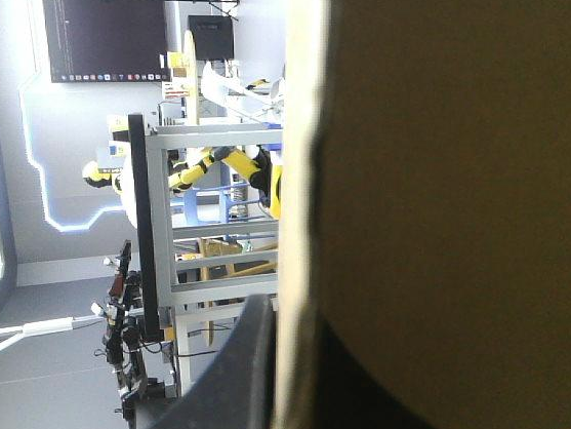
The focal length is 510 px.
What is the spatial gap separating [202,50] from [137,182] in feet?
10.36

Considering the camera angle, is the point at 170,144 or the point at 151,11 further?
the point at 151,11

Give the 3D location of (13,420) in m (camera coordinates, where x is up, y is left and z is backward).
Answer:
(-1.304, 1.724, -3.261)

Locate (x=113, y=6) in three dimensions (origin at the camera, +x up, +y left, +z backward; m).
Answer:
(1.889, 1.563, -4.547)

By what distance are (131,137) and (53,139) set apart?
364.7 centimetres

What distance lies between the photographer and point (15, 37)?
14.687 ft

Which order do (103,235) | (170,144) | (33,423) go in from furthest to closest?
(103,235), (33,423), (170,144)

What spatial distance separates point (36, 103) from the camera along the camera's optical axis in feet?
15.23

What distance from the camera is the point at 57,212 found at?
16.300 ft

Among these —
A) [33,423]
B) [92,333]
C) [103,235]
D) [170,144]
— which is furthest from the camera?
[103,235]

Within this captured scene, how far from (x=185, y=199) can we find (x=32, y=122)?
6.489 ft

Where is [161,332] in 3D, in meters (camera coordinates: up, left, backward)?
(-0.416, 0.439, -1.807)

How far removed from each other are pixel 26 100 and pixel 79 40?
73.6cm

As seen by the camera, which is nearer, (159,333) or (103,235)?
(159,333)

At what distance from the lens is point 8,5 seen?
14.419 feet

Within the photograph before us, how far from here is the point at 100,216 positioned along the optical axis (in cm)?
505.6

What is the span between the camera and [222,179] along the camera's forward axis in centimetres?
423.6

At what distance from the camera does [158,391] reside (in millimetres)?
2212

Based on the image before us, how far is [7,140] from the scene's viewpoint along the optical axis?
4.69 metres

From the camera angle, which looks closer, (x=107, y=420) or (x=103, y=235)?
(x=107, y=420)

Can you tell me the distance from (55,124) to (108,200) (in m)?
0.86

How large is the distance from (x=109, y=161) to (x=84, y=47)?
2.68 metres

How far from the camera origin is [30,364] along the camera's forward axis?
3712 millimetres
